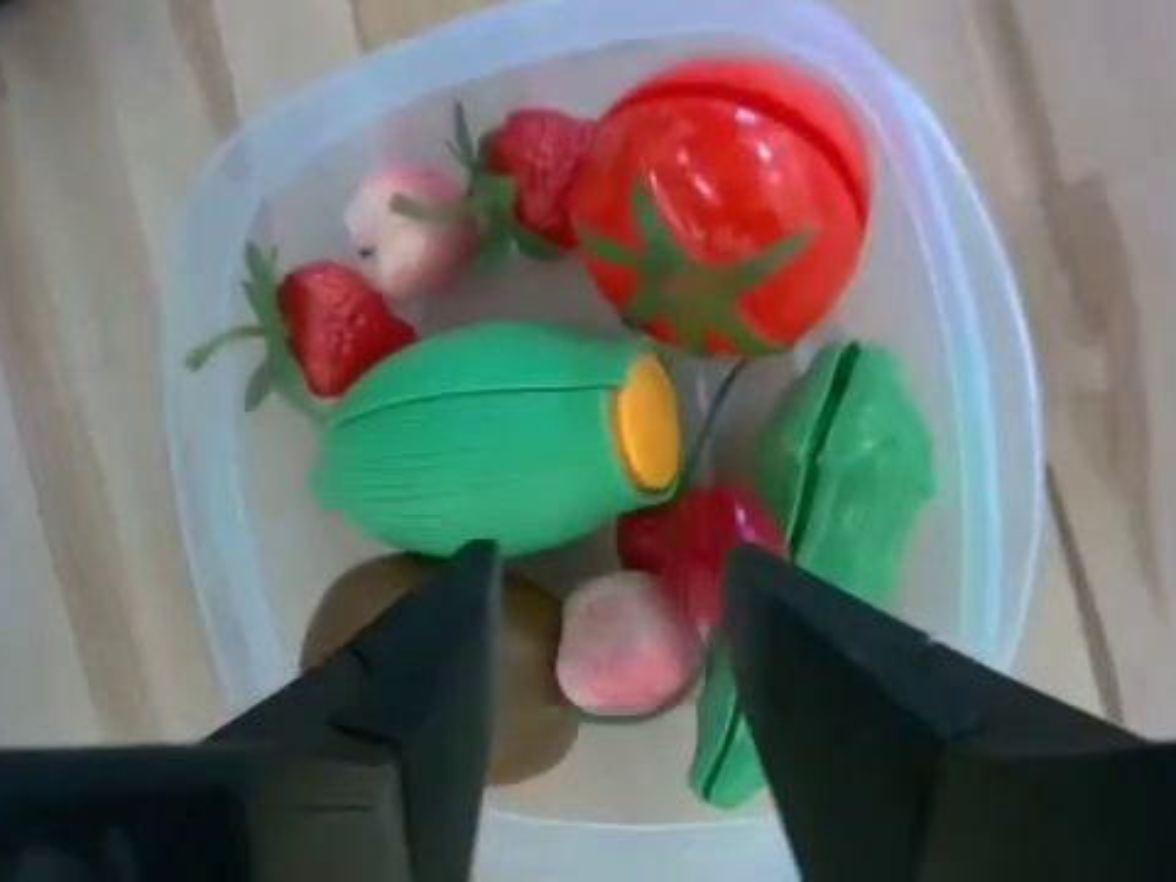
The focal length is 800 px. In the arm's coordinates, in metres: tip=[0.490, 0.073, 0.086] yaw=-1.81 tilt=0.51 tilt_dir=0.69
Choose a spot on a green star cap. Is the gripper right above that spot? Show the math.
Green star cap: at (697, 297)
Spot straight below the gripper: (713, 520)
Offset right in the picture: about -0.001 m
Offset up in the picture: about 0.041 m
Picture right, in the arm's axes = (cos(yaw), sin(yaw)) = (cos(-1.81), sin(-1.81)) = (-0.237, -0.972)
Picture up, in the arm's axes = (-sin(yaw), cos(yaw)) = (0.972, -0.237)
Move = offset right * picture right + offset up * picture up = -0.001 * (-0.237, -0.972) + 0.041 * (0.972, -0.237) = (0.040, -0.009) m
Goal = tip + move = (0.490, 0.073) + (0.040, -0.009) = (0.530, 0.064) m
Length of the move = sqrt(0.040^2 + (-0.009)^2) = 0.041 m
Lined up (within 0.02 m)? 0.041 >= 0.02, so no
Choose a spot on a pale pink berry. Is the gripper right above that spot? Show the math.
Pale pink berry: at (628, 643)
Spot straight below the gripper: (713, 520)
Offset right in the picture: about -0.015 m
Offset up in the picture: about -0.024 m
Picture right, in the arm's axes = (cos(yaw), sin(yaw)) = (cos(-1.81), sin(-1.81)) = (-0.237, -0.972)
Picture up, in the arm's axes = (-sin(yaw), cos(yaw)) = (0.972, -0.237)
Move = offset right * picture right + offset up * picture up = -0.015 * (-0.237, -0.972) + (-0.024) * (0.972, -0.237) = (-0.020, 0.020) m
Goal = tip + move = (0.490, 0.073) + (-0.020, 0.020) = (0.470, 0.093) m
Length of the move = sqrt((-0.020)^2 + 0.020^2) = 0.028 m
Lined up (within 0.02 m)? 0.028 >= 0.02, so no
